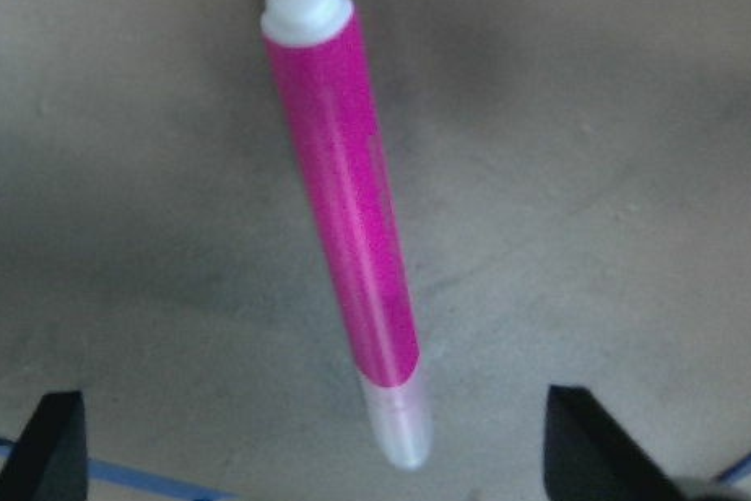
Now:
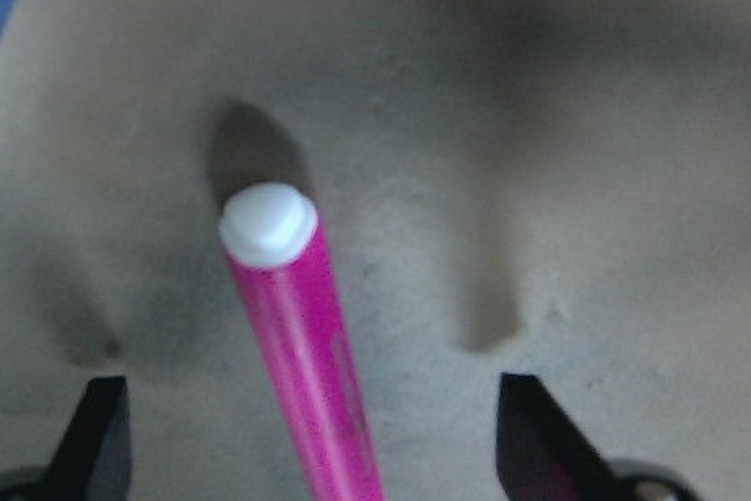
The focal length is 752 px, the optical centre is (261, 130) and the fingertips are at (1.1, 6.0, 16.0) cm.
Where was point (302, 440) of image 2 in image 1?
[338, 254]
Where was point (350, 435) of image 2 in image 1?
[384, 255]
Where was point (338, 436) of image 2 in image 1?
[372, 249]
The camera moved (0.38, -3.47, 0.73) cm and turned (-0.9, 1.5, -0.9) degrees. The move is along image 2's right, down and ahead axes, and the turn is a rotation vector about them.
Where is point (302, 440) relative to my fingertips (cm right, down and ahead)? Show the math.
Same point in image 1: (338, 254)
Lens distortion: small
Corrected for the turn = (338, 254) rotated by (0.9, -1.5, 0.9) degrees = (316, 243)
Parallax in y = 243 - 440 = -197 px
Pixels from centre = 243 - 130 = 113 px
Depth = (focal length * move down - pixels from centre * move ahead) / parallax = (752 * (-3.47) - 113 * 0.73) / (-197) = (-2609.44 - 82.49) / (-197) = -2691.93 / (-197) = 13.7 cm
Right of the camera = (x - centre x) * depth / focal length = (302 - 261) * 13.7 / 752 = 0.7 cm
Down from the camera = (y - centre y) * depth / focal length = (440 - 130) * 13.7 / 752 = 5.6 cm
Offset = (right, down, depth) - fingertips = (0.7, 5.6, 13.7) - (1.1, 6.0, 16.0) = (-0.4, -0.4, -2.3) cm
Would the fingertips close on that exact spot? yes
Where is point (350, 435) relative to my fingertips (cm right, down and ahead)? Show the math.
Same point in image 1: (384, 255)
Lens distortion: small
Corrected for the turn = (384, 255) rotated by (0.9, -1.5, 0.9) degrees = (362, 244)
Parallax in y = 244 - 435 = -191 px
Pixels from centre = 244 - 130 = 114 px
Depth = (focal length * move down - pixels from centre * move ahead) / parallax = (752 * (-3.47) - 114 * 0.73) / (-191) = (-2609.44 - 83.22) / (-191) = -2692.66 / (-191) = 14.1 cm
Right of the camera = (x - centre x) * depth / focal length = (350 - 261) * 14.1 / 752 = 1.7 cm
Down from the camera = (y - centre y) * depth / focal length = (435 - 130) * 14.1 / 752 = 5.7 cm
Offset = (right, down, depth) - fingertips = (1.7, 5.7, 14.1) - (1.1, 6.0, 16.0) = (0.6, -0.3, -1.9) cm
Would the fingertips close on that exact spot? yes
